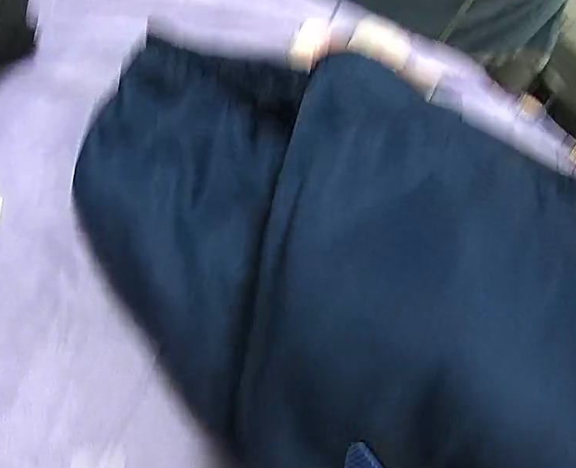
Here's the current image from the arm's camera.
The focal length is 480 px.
Q: Find the distance between pixel [152, 157] and the camera. [m] Reply in plain English.
A: 0.310 m, roughly.
Q: Let me check the distance from pixel [115, 211] to pixel [120, 270]. [m] Reply in plain English.
A: Just about 0.040 m.
Q: Of the two, pixel [339, 183] and pixel [156, 101], which is closest to the camera? Reply in plain English.
A: Pixel [339, 183].
Q: I want to know how far pixel [349, 291] is from the camera. [m] Reply in plain English.
A: It's roughly 0.212 m from the lens.
Q: Need depth of pixel [115, 211] from the camera. [m] Reply in plain English.
A: I'd estimate 0.298 m.
Q: Of pixel [120, 270] and pixel [476, 47], is the latter farther from the camera? Reply YES or NO.
A: YES
Q: Please estimate how far pixel [476, 47] lies from pixel [339, 183]. [m] Reply in plain English.
A: Approximately 0.880 m.
